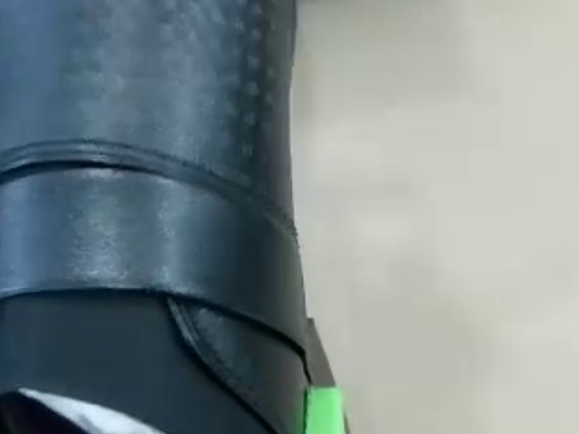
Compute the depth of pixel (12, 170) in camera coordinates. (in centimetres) 10.6 centimetres
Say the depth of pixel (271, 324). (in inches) 4.4 inches
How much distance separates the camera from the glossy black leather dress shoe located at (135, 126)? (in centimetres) 10.8 centimetres
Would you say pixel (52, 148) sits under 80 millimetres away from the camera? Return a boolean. false
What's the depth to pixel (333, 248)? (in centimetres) 36.8 centimetres
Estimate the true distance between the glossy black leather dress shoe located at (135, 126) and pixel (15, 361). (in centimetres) 4.2 centimetres
